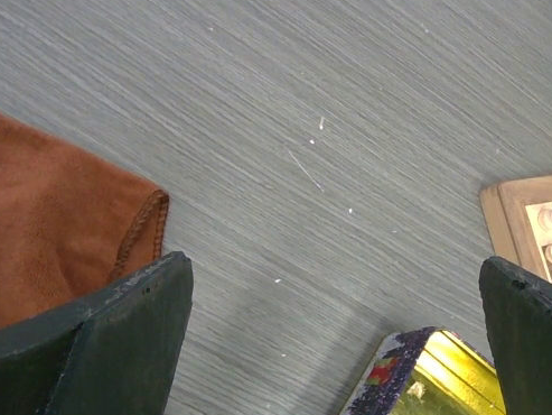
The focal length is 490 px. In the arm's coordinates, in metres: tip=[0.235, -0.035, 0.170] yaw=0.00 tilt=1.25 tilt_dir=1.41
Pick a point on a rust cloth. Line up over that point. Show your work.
Rust cloth: at (15, 223)
Going straight down, the gripper lands at: (227, 322)
Offset right in the image ≈ -0.108 m
Offset up in the image ≈ 0.034 m
Image right, in the arm's axes = (cos(yaw), sin(yaw)) = (cos(0.00), sin(0.00)) = (1.000, 0.000)
Image up, in the arm's axes = (-sin(yaw), cos(yaw)) = (0.000, 1.000)
Move = offset right × image right + offset up × image up = -0.108 × (1.000, 0.000) + 0.034 × (0.000, 1.000) = (-0.108, 0.034) m
New position = tip + move = (0.235, -0.035) + (-0.108, 0.034) = (0.127, -0.001) m
Length of the move = √((-0.108)² + 0.034²) = 0.113 m
Lined up before the move (within 0.02 m)? 0.113 ≥ 0.02, so no
